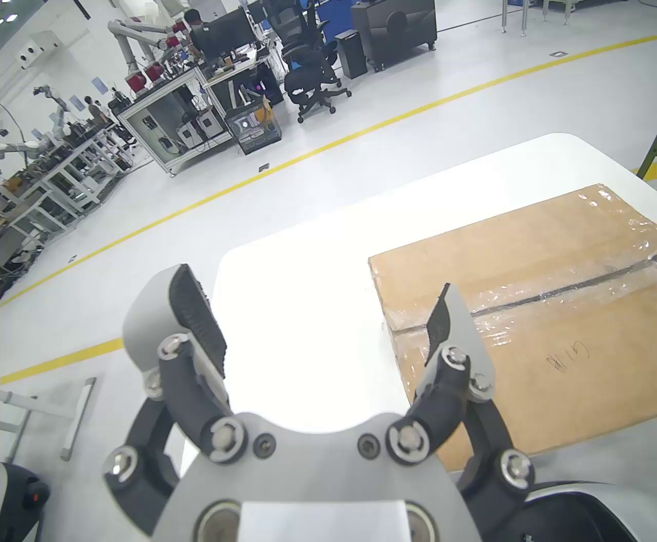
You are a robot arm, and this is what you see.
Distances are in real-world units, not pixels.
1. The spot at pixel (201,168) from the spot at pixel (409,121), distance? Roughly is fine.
2.5 meters
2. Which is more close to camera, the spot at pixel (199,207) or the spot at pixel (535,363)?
the spot at pixel (535,363)
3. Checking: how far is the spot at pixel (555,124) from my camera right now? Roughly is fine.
1.5 meters
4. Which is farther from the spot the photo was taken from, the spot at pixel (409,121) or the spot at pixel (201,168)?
the spot at pixel (201,168)
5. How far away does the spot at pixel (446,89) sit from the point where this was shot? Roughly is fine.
2.2 meters
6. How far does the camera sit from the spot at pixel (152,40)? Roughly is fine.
2.6 meters
